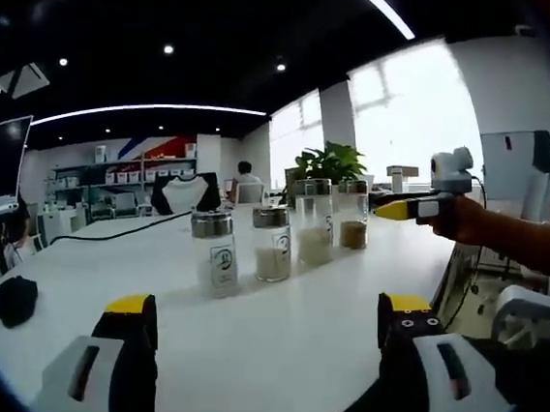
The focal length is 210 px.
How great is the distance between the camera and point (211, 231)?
188 mm

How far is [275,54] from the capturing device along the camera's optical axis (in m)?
2.465

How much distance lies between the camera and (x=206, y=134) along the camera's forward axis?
5.048 meters

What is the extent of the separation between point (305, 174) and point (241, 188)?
169.9cm

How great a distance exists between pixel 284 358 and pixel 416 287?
0.166 m

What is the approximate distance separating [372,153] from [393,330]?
2.762m

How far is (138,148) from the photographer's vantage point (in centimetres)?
418.9

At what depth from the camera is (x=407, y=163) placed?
2.012 m

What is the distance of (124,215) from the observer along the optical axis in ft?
10.863

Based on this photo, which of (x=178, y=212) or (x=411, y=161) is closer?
(x=178, y=212)

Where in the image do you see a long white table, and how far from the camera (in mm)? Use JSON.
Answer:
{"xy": [272, 335], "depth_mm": 133}

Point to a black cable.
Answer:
(114, 236)

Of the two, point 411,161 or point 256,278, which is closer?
point 256,278

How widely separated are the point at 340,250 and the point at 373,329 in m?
0.223

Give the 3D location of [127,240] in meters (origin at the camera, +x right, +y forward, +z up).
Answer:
(-0.388, 0.427, -0.090)

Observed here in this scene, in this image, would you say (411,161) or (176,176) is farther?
(411,161)

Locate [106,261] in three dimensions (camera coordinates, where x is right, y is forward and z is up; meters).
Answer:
(-0.303, 0.262, -0.100)

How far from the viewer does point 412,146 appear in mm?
1921

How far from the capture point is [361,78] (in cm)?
232.7
